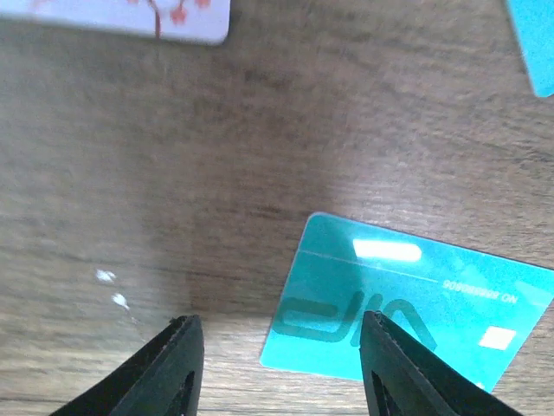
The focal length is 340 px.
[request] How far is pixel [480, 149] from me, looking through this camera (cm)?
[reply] 8.8 cm
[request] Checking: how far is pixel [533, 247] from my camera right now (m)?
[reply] 0.100 m
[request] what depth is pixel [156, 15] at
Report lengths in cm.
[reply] 6.9 cm
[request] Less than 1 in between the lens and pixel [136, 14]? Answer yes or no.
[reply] No
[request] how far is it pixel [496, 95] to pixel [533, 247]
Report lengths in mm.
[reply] 49 mm
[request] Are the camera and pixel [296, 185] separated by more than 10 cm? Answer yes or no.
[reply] No
